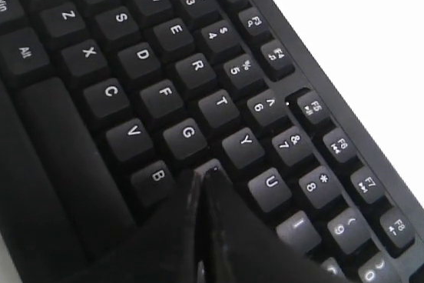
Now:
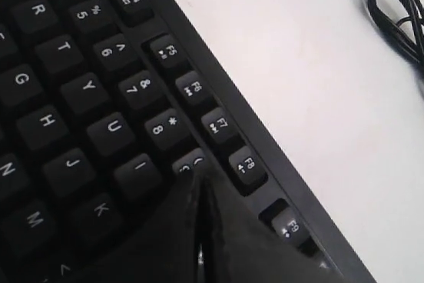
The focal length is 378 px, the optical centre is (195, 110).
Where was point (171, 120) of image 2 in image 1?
[322, 177]
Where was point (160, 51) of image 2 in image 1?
[306, 107]
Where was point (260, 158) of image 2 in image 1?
[407, 220]
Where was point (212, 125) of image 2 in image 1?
[361, 184]
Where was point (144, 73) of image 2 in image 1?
[293, 128]
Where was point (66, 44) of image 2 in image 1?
[223, 99]
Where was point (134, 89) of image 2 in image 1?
[285, 144]
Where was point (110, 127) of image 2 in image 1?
[268, 182]
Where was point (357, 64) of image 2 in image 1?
out of view
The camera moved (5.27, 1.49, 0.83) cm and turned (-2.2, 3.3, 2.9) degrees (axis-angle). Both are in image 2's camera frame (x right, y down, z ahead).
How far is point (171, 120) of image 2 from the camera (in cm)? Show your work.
In image 1: (322, 177)
Lens distortion: small
Corrected for the turn = (322, 177) rotated by (2.2, -3.3, -2.9) degrees = (300, 155)
Parallax in x = 300 − 171 = 129 px
Pixels from centre = 300 − 195 = 105 px
Depth = (focal length × move right − pixels from centre × move ahead) ÷ parallax = (378 × 5.27 − 105 × 0.83) ÷ 129 = (1992.06 − 87.15) ÷ 129 = 1904.91 ÷ 129 = 14.8 cm
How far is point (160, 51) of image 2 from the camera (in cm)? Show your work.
In image 1: (306, 107)
Lens distortion: small
Corrected for the turn = (306, 107) rotated by (2.2, -3.3, -2.9) degrees = (282, 88)
Parallax in x = 282 − 160 = 122 px
Pixels from centre = 282 − 195 = 87 px
Depth = (focal length × move right − pixels from centre × move ahead) ÷ parallax = (378 × 5.27 − 87 × 0.83) ÷ 122 = (1992.06 − 72.21) ÷ 122 = 1919.85 ÷ 122 = 15.7 cm
